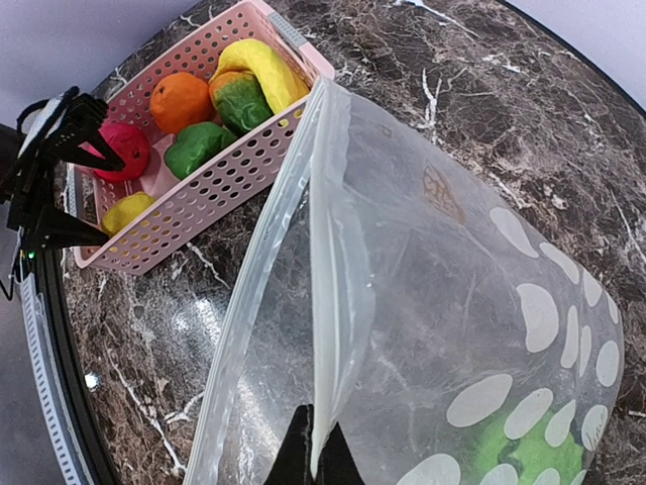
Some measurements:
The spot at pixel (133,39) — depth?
53.9 cm
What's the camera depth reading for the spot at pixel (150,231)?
29.3 cm
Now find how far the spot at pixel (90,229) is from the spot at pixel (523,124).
41.1 cm
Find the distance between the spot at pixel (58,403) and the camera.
34.4 cm
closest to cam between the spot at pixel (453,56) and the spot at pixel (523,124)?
the spot at pixel (523,124)
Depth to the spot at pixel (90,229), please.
26.3 cm
